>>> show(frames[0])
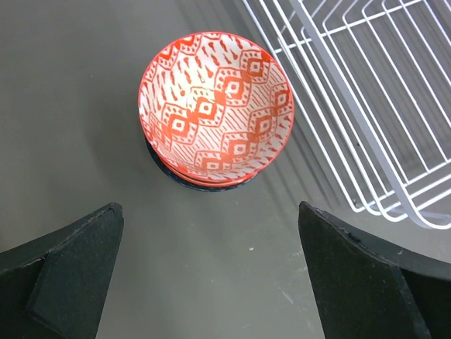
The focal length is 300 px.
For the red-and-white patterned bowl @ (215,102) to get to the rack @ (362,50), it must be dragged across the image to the right.
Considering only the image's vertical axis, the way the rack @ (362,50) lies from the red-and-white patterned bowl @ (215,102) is up.
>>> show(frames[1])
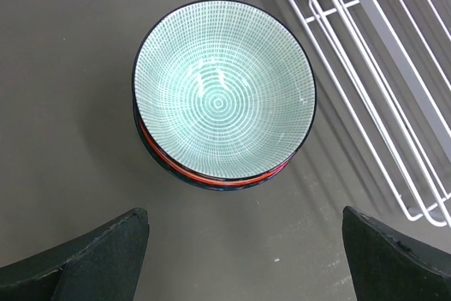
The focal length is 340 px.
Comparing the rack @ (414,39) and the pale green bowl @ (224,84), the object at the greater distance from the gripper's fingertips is the rack.
